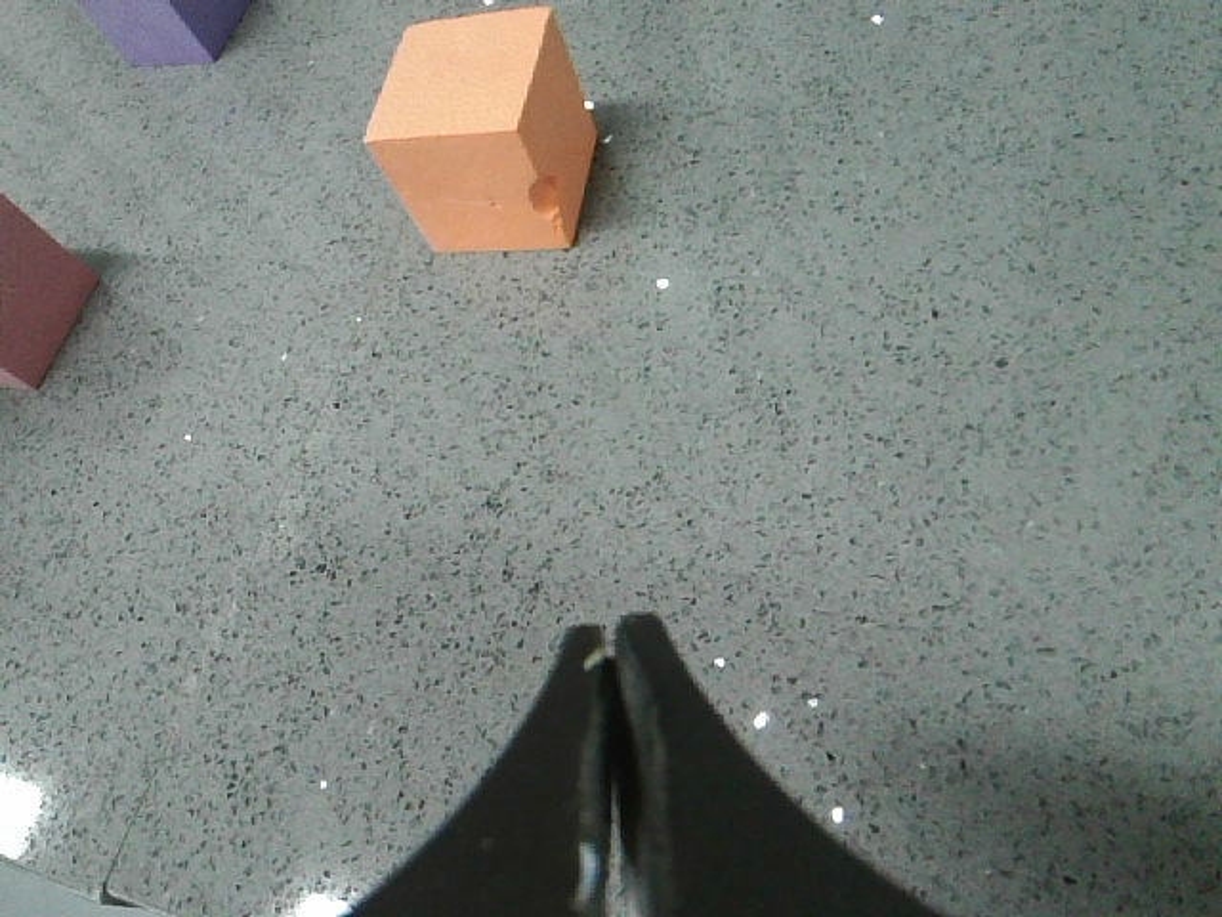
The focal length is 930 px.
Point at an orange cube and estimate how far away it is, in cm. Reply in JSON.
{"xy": [482, 132], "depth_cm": 31.9}
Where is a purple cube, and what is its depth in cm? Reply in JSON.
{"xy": [155, 33], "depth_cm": 49.7}
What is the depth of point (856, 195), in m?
0.34
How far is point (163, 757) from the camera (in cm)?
30.8
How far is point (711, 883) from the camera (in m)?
0.06
